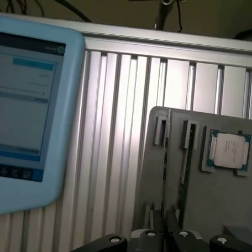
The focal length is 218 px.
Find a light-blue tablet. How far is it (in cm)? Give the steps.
Position in the image: (14, 99)
Edges: (27, 21), (27, 209)
Size in pixels = 209 - 21 = 188 px
True size ≈ 21.8 cm
Depth = focal length * true size / size in pixels = 218 * 21.8 / 188 = 25.3 cm
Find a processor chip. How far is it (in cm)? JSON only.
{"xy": [230, 150], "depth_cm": 27.2}
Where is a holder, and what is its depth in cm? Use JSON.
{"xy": [218, 193], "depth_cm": 28.4}
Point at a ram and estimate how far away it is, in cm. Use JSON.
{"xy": [183, 188], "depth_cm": 26.9}
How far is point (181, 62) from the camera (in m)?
0.295
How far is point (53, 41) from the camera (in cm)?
25.5
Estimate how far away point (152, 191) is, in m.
0.282
